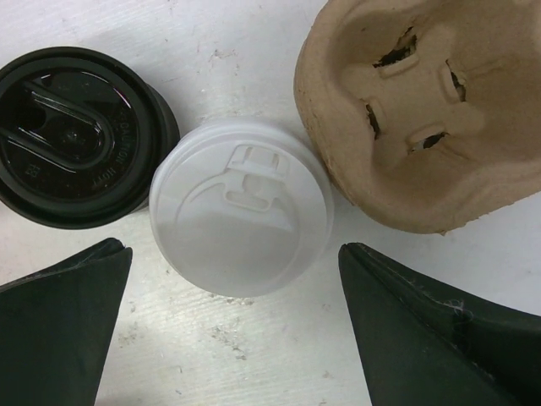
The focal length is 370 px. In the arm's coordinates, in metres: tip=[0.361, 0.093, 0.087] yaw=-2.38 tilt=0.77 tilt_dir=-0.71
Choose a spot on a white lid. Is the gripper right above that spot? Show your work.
White lid: at (243, 206)
Spot straight below the gripper: (238, 234)
Gap right in the picture ≈ 0.003 m
Gap up in the picture ≈ 0.014 m
Picture right, in the arm's axes = (cos(yaw), sin(yaw)) = (cos(-2.38), sin(-2.38)) = (-0.724, -0.690)
Picture up, in the arm's axes = (-sin(yaw), cos(yaw)) = (0.690, -0.724)
Move = gap right × picture right + gap up × picture up = 0.003 × (-0.724, -0.690) + 0.014 × (0.690, -0.724) = (0.007, -0.012) m
Goal = tip + move = (0.361, 0.093) + (0.007, -0.012) = (0.368, 0.081) m
Length of the move = √(0.007² + (-0.012)²) = 0.014 m
Lined up (within 0.02 m)? 0.014 < 0.02, so yes
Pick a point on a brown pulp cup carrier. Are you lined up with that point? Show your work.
Brown pulp cup carrier: at (447, 88)
Spot straight below the gripper: (238, 234)
Gap right in the picture ≈ 0.100 m
Gap up in the picture ≈ 0.070 m
Picture right, in the arm's axes = (cos(yaw), sin(yaw)) = (cos(-2.38), sin(-2.38)) = (-0.724, -0.690)
Picture up, in the arm's axes = (-sin(yaw), cos(yaw)) = (0.690, -0.724)
Move = gap right × picture right + gap up × picture up = 0.100 × (-0.724, -0.690) + 0.070 × (0.690, -0.724) = (-0.024, -0.120) m
Goal = tip + move = (0.361, 0.093) + (-0.024, -0.120) = (0.337, -0.027) m
Length of the move = √((-0.024)² + (-0.120)²) = 0.122 m
Lined up (within 0.02 m)? 0.122 ≥ 0.02, so no
